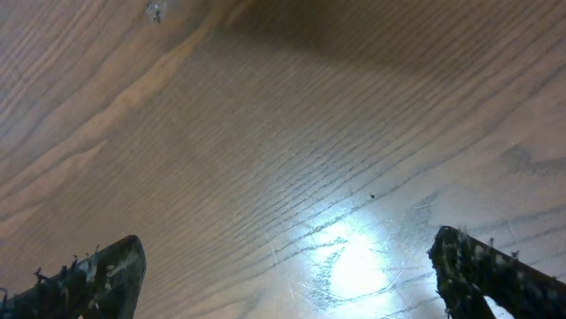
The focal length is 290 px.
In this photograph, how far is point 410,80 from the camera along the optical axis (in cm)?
18.7

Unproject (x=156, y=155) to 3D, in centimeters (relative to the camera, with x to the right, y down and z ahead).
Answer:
(-10.1, -0.2, 23.5)

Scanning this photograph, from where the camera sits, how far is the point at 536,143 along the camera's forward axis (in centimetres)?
18.1

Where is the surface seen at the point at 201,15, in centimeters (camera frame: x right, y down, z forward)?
(-5.7, -10.2, 20.4)

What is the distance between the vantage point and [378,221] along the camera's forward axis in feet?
0.697

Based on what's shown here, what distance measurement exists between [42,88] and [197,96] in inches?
5.65

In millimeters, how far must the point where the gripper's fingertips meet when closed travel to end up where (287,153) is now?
125

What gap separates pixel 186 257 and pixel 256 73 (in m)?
0.168

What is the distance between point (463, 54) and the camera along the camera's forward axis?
0.585 feet

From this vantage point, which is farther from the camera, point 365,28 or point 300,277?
point 300,277

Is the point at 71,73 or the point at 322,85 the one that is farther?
the point at 71,73

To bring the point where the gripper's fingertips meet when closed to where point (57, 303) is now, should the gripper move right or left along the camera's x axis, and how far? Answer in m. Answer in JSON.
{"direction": "left", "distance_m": 0.048}

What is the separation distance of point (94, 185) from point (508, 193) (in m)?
0.325

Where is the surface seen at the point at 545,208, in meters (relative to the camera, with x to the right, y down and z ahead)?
(0.176, 0.033, 0.189)

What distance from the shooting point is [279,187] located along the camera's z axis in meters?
0.221

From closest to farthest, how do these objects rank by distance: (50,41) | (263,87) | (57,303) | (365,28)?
(57,303) → (365,28) → (263,87) → (50,41)

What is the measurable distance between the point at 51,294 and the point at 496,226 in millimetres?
242

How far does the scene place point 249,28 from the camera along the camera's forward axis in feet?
0.654

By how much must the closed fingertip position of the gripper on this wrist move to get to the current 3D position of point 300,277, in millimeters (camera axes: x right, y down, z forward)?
(16, 63, 140)

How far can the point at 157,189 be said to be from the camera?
242 millimetres

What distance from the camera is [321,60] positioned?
0.195 meters

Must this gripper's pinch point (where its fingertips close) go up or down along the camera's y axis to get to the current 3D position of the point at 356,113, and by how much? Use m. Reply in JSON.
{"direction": "up", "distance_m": 0.066}

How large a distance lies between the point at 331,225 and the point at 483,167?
111mm

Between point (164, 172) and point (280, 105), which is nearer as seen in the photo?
point (280, 105)

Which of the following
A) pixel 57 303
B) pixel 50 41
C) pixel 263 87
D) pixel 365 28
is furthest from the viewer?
pixel 50 41

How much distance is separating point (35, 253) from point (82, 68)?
0.196m

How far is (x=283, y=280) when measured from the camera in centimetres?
23.8
